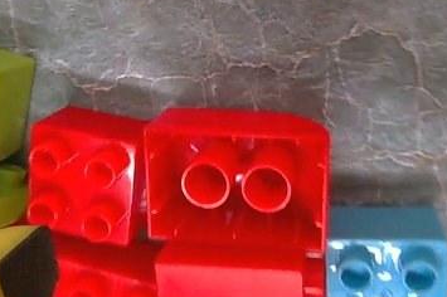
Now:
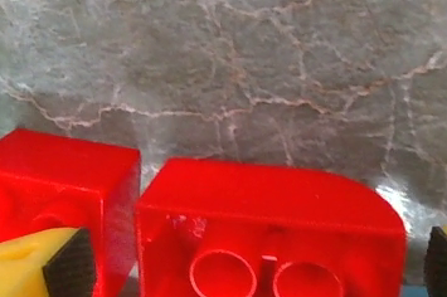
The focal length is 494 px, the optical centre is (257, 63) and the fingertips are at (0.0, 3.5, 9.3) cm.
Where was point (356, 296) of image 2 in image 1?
[300, 192]
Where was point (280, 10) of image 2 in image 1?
out of view
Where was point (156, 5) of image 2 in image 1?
out of view
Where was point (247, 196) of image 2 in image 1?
[223, 125]
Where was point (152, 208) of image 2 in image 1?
[155, 131]
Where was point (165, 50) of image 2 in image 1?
[165, 30]
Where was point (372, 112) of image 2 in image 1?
[313, 70]
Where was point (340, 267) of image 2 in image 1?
[288, 170]
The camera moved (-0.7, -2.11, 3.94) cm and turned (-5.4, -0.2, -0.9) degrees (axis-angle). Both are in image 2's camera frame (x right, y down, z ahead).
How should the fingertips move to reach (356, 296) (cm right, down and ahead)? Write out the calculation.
Same point in image 1: (300, 192)
Lens distortion: small
Corrected for the turn = (300, 192) rotated by (5.4, 0.2, 0.9) degrees = (299, 144)
Disparity in y = 144 - 296 = -152 px
Pixels from centre = 144 - 63 = 81 px
Depth = (focal length * move down - pixels from centre * move ahead) / disparity = (494 * (-2.11) - 81 * 3.94) / (-152) = (-1042.34 - 319.14) / (-152) = -1361.48 / (-152) = 9.0 cm
Right of the camera = (x - centre x) * depth / focal length = (356 - 257) * 9.0 / 494 = 1.8 cm
Down from the camera = (y - centre y) * depth / focal length = (296 - 63) * 9.0 / 494 = 4.2 cm
From the fingertips = (right, down, depth) - fingertips = (1.8, 4.2, 9.0) - (0.0, 3.5, 9.3) = (1.8, 0.7, -0.3) cm
Between the fingers? yes
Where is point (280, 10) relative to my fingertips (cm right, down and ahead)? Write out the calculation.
Same point in image 1: out of view, so can't triangulate
Estimated depth ≈ 9.8 cm
Right of the camera = (x - centre x) * depth / focal length = (280 - 257) * 9.8 / 494 = 0.5 cm
Down from the camera = (y - centre y) * depth / focal length = (10 - 63) * 9.8 / 494 = -1.1 cm
From the fingertips = (right, down, depth) - fingertips = (0.5, -1.1, 9.8) - (0.0, 3.5, 9.3) = (0.5, -4.6, 0.5) cm
Between the fingers? no
